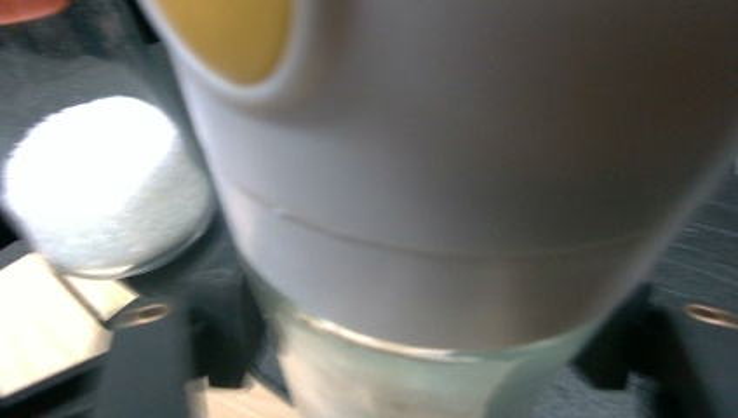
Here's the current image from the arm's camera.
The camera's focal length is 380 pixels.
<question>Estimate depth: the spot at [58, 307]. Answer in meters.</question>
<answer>0.375 meters</answer>
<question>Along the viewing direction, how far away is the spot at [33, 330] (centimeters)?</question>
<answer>35.2 centimeters</answer>
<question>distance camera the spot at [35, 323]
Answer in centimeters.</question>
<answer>35.8 centimeters</answer>
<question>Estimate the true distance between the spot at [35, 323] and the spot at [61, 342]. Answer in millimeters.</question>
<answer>36 millimeters</answer>
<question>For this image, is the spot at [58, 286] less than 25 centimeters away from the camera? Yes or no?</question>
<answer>no</answer>
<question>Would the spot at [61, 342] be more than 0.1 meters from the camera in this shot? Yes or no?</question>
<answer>yes</answer>
